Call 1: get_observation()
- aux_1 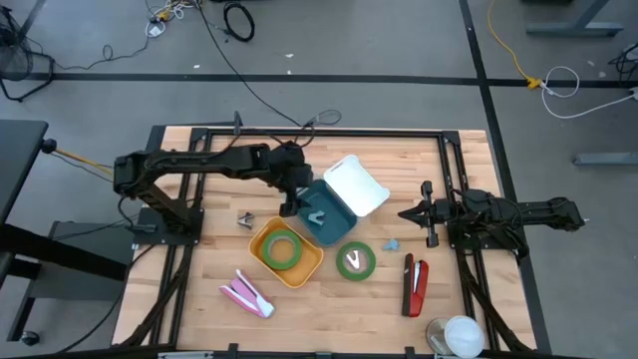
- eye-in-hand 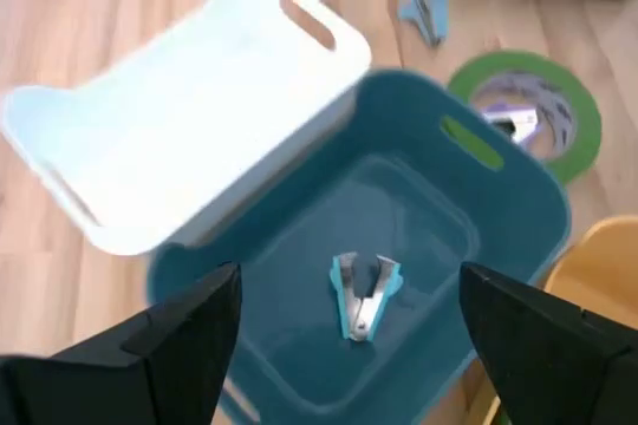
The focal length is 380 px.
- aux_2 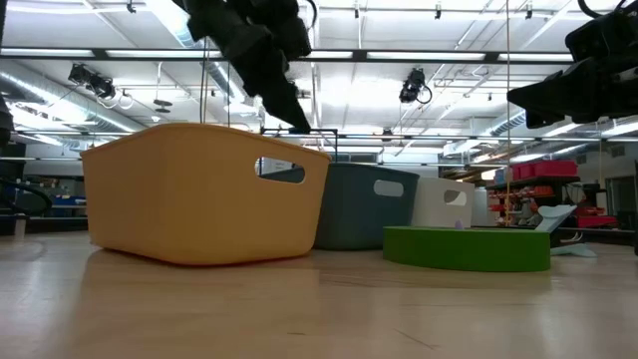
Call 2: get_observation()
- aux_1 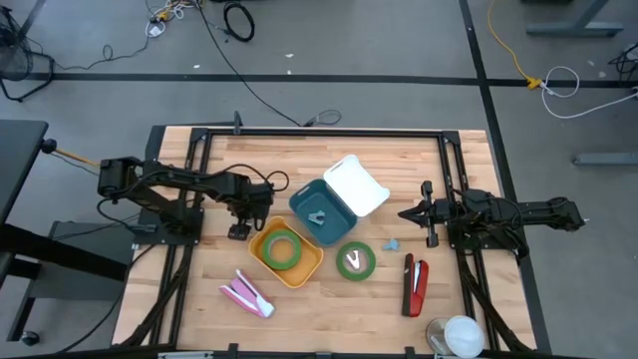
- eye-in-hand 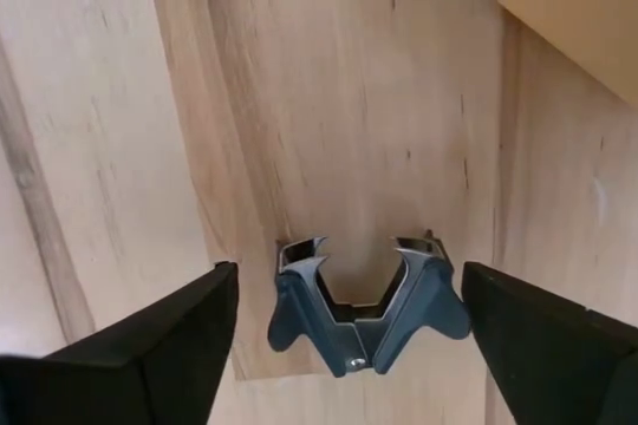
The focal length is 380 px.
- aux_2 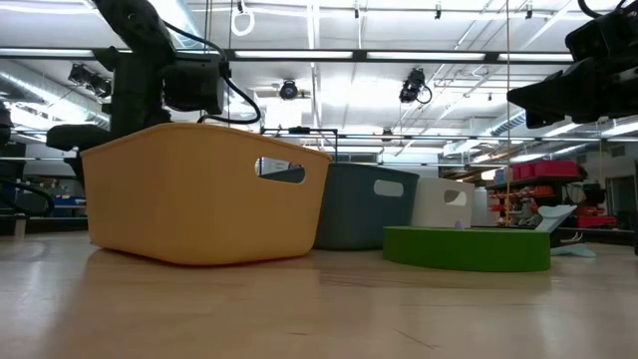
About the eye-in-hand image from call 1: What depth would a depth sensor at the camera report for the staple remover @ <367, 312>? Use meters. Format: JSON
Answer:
{"answer_m": 0.246}
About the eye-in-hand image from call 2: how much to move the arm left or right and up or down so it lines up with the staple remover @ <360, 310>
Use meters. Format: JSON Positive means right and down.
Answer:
{"right_m": 0.002, "down_m": 0.012}
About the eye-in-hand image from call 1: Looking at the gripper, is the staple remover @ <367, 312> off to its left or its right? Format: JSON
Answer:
{"answer": "right"}
